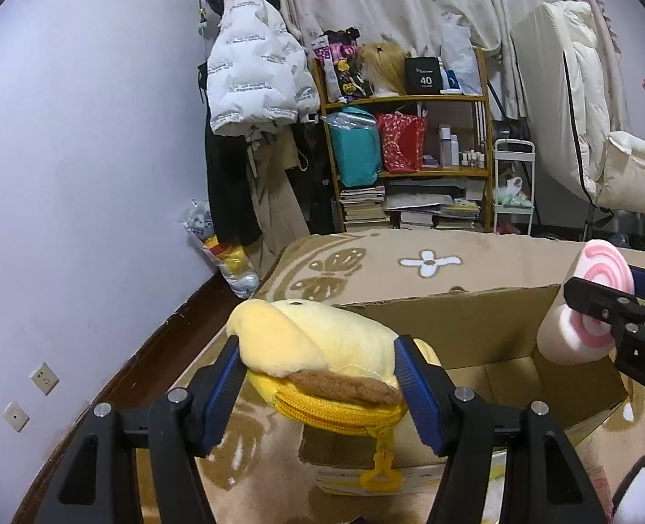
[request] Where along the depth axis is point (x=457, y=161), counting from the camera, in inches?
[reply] approx. 42.2 in
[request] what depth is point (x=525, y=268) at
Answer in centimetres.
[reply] approx. 40.1 cm
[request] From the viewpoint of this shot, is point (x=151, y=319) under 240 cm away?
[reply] yes
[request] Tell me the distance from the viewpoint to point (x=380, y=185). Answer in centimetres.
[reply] approx. 113.7 cm
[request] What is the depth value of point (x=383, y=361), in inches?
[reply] approx. 4.2 in
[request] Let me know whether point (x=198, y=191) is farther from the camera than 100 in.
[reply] no
